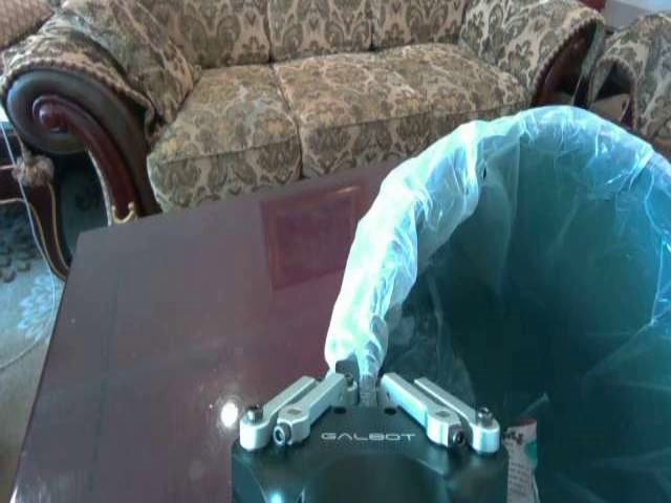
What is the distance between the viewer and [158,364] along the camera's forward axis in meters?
0.549

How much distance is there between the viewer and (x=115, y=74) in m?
1.064

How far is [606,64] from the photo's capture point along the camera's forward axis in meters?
1.435

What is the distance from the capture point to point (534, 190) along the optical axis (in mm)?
257

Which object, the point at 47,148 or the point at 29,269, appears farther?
the point at 29,269

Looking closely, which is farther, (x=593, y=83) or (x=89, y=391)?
(x=593, y=83)

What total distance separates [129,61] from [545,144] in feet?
4.137

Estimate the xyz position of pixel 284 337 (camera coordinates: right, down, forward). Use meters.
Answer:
(-0.096, 0.108, 0.581)

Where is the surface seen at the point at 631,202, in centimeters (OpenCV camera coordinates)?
(20.1, -2.6, 23.4)

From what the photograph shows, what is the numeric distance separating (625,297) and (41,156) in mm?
1406

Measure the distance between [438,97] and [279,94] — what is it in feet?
2.124

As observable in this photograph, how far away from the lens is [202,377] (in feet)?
1.751

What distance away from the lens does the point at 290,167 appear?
124.7 centimetres

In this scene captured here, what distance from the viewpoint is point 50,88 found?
952 mm

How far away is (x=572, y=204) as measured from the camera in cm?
25.3

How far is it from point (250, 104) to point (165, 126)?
11.78 inches

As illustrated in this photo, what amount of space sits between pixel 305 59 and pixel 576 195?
1.543 meters

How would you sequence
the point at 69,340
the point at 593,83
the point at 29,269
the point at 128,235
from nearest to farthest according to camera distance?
the point at 69,340, the point at 128,235, the point at 29,269, the point at 593,83

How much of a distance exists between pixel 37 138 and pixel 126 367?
0.813m

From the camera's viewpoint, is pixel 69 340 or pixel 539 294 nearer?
pixel 539 294

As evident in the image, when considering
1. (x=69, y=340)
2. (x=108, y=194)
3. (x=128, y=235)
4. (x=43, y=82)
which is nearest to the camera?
(x=69, y=340)

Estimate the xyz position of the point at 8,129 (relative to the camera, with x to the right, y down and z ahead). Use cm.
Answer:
(-99.9, -27.8, 101.5)

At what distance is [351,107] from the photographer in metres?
1.276
